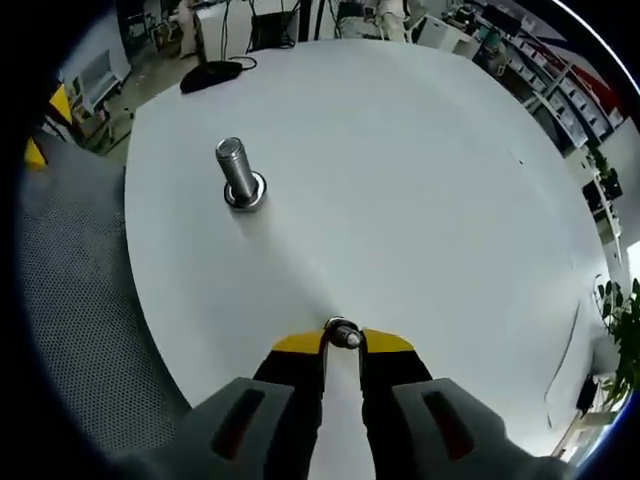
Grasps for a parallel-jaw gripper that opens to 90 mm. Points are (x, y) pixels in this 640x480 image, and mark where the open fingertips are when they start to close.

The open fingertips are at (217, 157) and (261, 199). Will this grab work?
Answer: Yes

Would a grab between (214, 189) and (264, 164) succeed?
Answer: Yes

